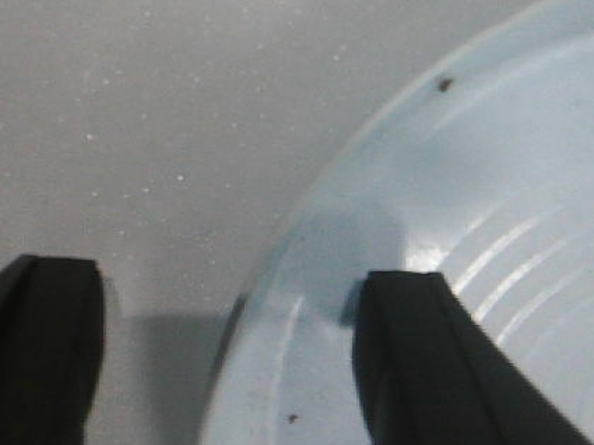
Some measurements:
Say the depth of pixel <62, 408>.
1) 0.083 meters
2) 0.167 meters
1)
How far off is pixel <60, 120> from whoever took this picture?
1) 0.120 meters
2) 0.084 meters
1)
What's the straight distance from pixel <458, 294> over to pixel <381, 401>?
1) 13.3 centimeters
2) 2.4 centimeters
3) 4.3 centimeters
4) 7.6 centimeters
3)
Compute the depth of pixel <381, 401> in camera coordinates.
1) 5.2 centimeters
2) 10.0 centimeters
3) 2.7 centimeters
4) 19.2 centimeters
2)
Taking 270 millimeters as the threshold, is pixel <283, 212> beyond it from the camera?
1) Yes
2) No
2)
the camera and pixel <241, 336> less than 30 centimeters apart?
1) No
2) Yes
2)
